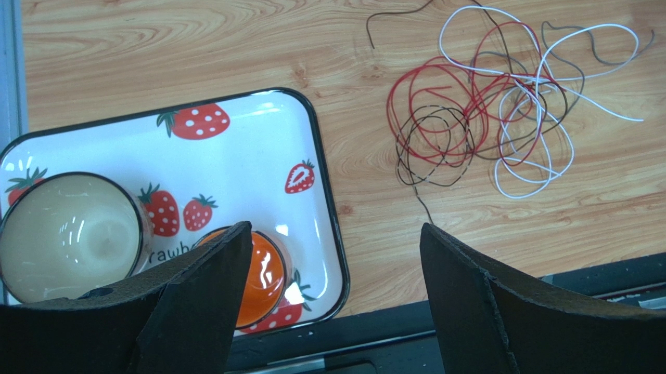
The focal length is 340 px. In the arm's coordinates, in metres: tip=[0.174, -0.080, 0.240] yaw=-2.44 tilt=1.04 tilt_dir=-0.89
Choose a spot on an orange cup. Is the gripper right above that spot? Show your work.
Orange cup: at (269, 274)
Where the gripper would land: (332, 241)
Error right in the image ~ -0.062 m
Error up in the image ~ -0.033 m
Image right, in the arm's axes = (cos(yaw), sin(yaw)) = (cos(-2.44), sin(-2.44)) = (-0.764, -0.645)
Image up, in the arm's axes = (-sin(yaw), cos(yaw)) = (0.645, -0.764)
Move = error right * image right + error up * image up = -0.062 * (-0.764, -0.645) + (-0.033) * (0.645, -0.764) = (0.026, 0.065) m
Target = tip + move = (0.174, -0.080) + (0.026, 0.065) = (0.200, -0.015) m
Length of the move = sqrt(0.026**2 + 0.065**2) = 0.070 m
Lined up (within 0.02 m)? 0.070 >= 0.02, so no
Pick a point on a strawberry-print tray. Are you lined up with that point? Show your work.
Strawberry-print tray: at (218, 157)
Where the gripper would land: (332, 241)
Error right in the image ~ -0.131 m
Error up in the image ~ 0.094 m
Image right, in the arm's axes = (cos(yaw), sin(yaw)) = (cos(-2.44), sin(-2.44)) = (-0.764, -0.645)
Image up, in the arm's axes = (-sin(yaw), cos(yaw)) = (0.645, -0.764)
Move = error right * image right + error up * image up = -0.131 * (-0.764, -0.645) + 0.094 * (0.645, -0.764) = (0.161, 0.013) m
Target = tip + move = (0.174, -0.080) + (0.161, 0.013) = (0.335, -0.067) m
Length of the move = sqrt(0.161**2 + 0.013**2) = 0.162 m
Lined up (within 0.02 m)? 0.162 >= 0.02, so no
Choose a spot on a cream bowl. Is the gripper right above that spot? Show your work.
Cream bowl: at (75, 222)
Where the gripper would land: (332, 241)
Error right in the image ~ -0.268 m
Error up in the image ~ 0.016 m
Image right, in the arm's axes = (cos(yaw), sin(yaw)) = (cos(-2.44), sin(-2.44)) = (-0.764, -0.645)
Image up, in the arm's axes = (-sin(yaw), cos(yaw)) = (0.645, -0.764)
Move = error right * image right + error up * image up = -0.268 * (-0.764, -0.645) + 0.016 * (0.645, -0.764) = (0.215, 0.161) m
Target = tip + move = (0.174, -0.080) + (0.215, 0.161) = (0.389, 0.081) m
Length of the move = sqrt(0.215**2 + 0.161**2) = 0.269 m
Lined up (within 0.02 m)? 0.269 >= 0.02, so no
